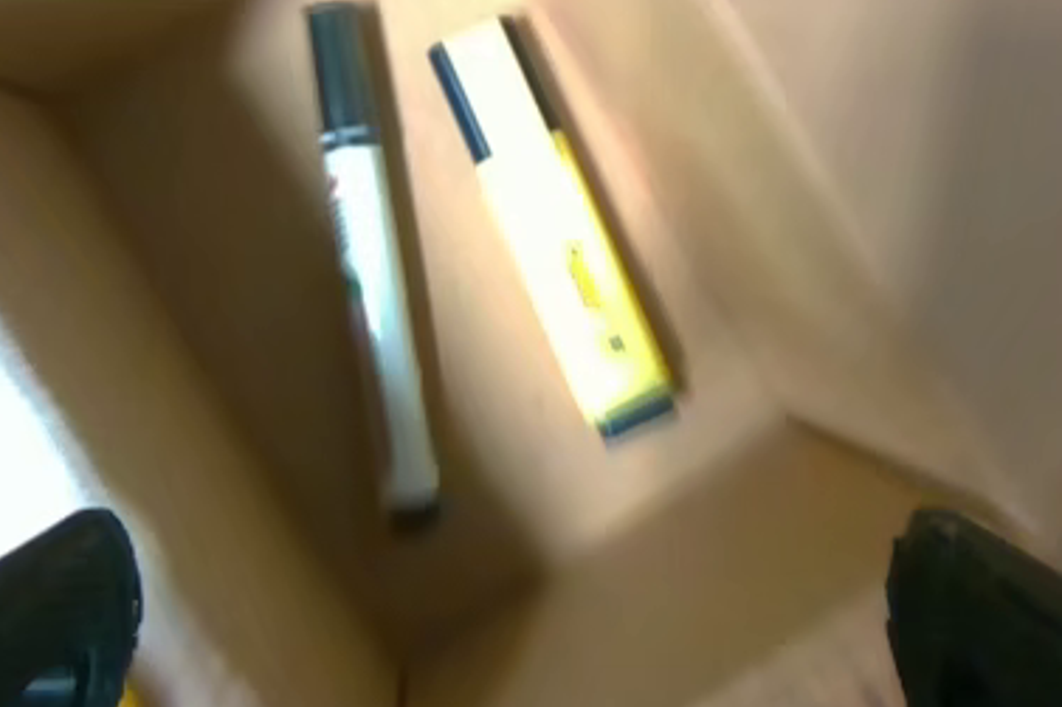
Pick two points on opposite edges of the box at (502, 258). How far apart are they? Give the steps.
Actual span ≈ 13.8 cm
Endpoints: (99, 494), (773, 100)
Apparent span = √((773 − 99)² + (494 − 100)²) = 781 px
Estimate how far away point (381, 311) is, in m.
0.24
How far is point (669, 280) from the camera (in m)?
0.26
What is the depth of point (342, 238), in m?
0.24
